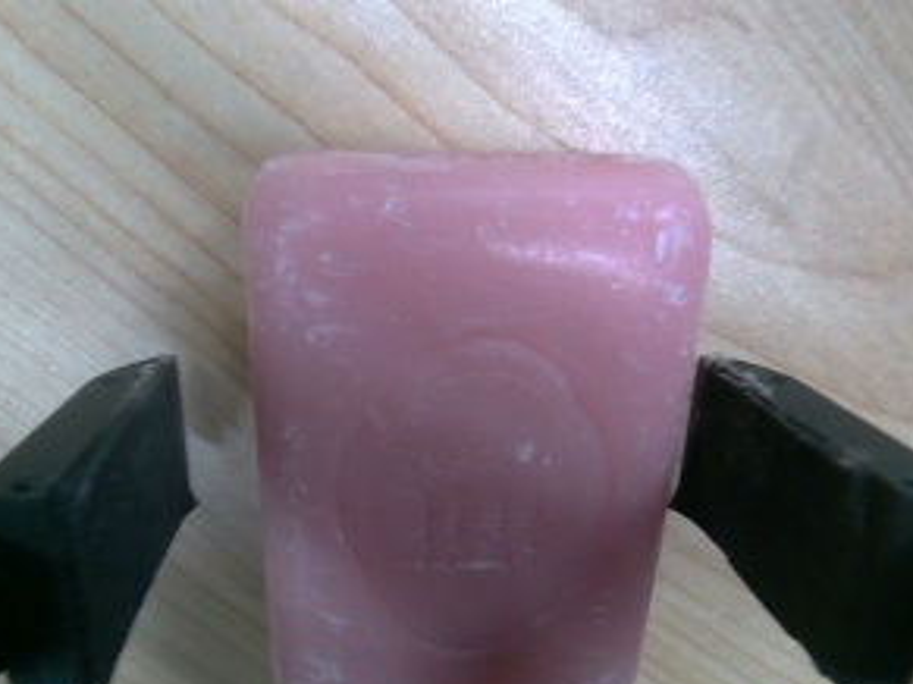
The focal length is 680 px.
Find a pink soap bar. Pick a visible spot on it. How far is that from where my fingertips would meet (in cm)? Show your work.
Where the fingertips would meet: pixel (451, 415), depth ~ 11.2 cm
Pink soap bar: pixel (478, 283), depth ~ 6.4 cm
Ahead = object depth - fingertip depth = 6.4 - 11.2 = -4.8 cm
Right of the fingertips ~ -0.1 cm
Down from the fingertips ~ -1.5 cm
Distance = sqrt(ahead**2 + right**2 + down**2) = sqrt((-4.8)**2 + (-0.1)**2 + (-1.5)**2) = 5.0 cm
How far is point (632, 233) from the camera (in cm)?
6.3
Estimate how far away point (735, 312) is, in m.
0.101
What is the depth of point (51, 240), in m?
0.096
